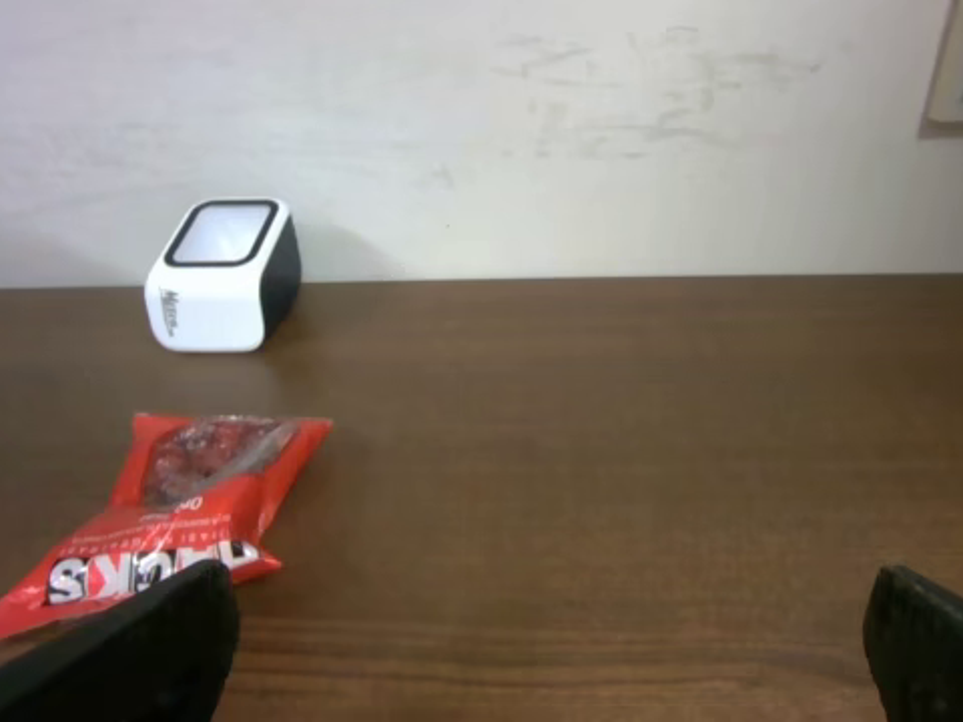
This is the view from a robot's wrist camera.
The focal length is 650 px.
Input: whats the distance gripper tips -> the bag @ (x=213, y=464)
Report lengths in metres. Number only.
Output: 0.312
